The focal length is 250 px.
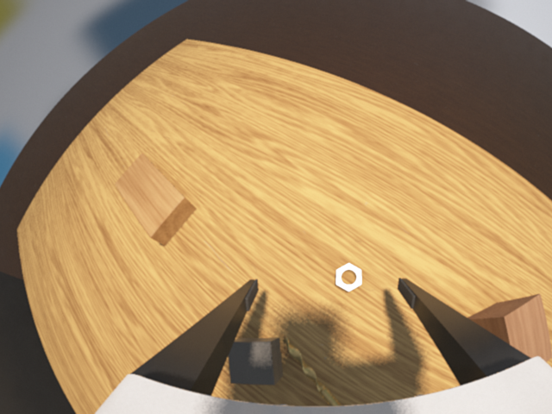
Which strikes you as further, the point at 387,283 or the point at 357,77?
the point at 357,77

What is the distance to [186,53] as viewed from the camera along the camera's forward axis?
1.374 ft

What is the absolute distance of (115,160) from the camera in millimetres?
316

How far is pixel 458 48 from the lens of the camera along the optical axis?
1362 millimetres

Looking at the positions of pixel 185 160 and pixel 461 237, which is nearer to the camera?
pixel 461 237

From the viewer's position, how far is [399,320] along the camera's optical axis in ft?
0.538

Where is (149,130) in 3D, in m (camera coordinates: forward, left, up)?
(0.324, 0.191, 0.111)

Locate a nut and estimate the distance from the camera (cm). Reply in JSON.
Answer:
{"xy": [354, 272], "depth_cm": 18.3}

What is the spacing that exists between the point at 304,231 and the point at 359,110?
15.9 centimetres

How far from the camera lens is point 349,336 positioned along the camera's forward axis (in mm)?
168

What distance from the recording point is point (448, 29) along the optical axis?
1520 millimetres

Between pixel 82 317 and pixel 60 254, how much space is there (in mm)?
115

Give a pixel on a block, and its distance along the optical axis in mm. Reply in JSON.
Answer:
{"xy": [255, 361], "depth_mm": 146}

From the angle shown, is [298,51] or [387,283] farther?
[298,51]

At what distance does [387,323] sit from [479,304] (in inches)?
3.51

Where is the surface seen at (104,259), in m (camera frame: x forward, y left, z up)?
(0.247, 0.210, -0.061)

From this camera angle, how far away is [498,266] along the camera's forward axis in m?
0.157

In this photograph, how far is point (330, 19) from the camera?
1.765 meters

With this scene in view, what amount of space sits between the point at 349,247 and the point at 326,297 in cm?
4.6
